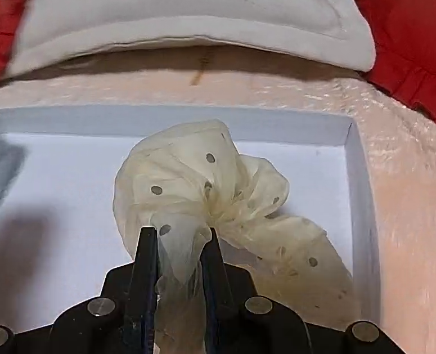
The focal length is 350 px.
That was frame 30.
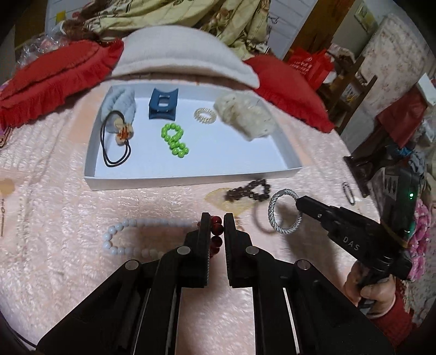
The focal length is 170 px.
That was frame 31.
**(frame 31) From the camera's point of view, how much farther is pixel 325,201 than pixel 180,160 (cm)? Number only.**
6.2

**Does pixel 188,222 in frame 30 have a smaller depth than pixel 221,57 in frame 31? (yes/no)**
Yes

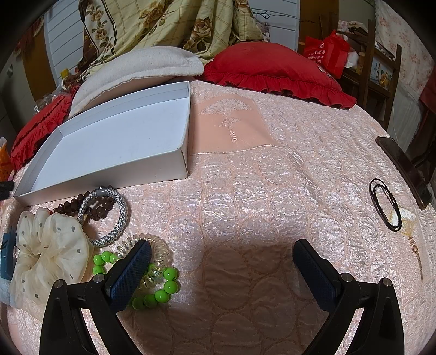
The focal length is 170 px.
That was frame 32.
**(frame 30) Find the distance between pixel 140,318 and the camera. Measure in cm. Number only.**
7.4

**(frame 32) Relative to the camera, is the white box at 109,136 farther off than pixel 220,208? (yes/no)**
Yes

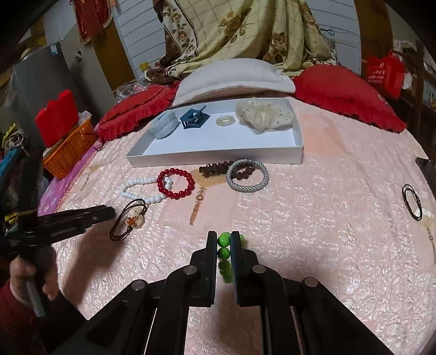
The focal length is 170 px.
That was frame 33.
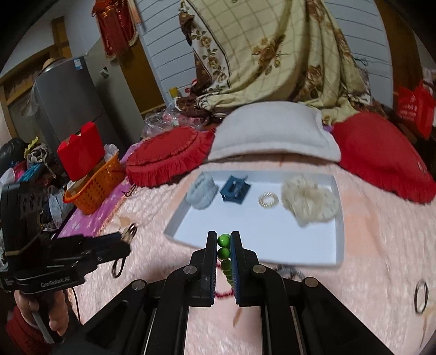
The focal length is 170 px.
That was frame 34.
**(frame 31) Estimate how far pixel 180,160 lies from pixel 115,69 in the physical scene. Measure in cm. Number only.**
27.8

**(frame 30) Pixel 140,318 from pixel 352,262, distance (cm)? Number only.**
17.2

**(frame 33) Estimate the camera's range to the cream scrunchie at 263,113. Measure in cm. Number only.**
29.3

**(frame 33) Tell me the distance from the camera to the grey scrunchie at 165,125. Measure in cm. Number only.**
36.7

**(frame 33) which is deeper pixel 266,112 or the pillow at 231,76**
pillow at 231,76

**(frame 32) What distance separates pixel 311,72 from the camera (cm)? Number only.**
24.6

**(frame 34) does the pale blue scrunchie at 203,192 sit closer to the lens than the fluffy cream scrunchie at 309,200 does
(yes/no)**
No

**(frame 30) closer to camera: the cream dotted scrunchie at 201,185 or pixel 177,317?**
pixel 177,317

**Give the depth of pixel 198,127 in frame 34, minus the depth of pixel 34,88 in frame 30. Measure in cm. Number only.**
55.7

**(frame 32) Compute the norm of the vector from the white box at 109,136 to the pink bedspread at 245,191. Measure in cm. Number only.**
22.5

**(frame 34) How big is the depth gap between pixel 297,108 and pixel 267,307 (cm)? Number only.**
39.9

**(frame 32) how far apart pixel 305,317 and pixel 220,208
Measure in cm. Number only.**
10.4

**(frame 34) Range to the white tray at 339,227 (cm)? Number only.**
24.0

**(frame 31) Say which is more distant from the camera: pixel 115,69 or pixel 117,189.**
pixel 115,69

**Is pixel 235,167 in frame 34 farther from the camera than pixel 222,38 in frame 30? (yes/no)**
Yes

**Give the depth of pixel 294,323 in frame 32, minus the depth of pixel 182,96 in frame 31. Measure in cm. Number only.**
-23.6

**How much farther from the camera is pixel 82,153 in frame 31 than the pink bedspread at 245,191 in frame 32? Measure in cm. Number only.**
4.7

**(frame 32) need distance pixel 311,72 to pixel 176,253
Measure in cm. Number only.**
39.6

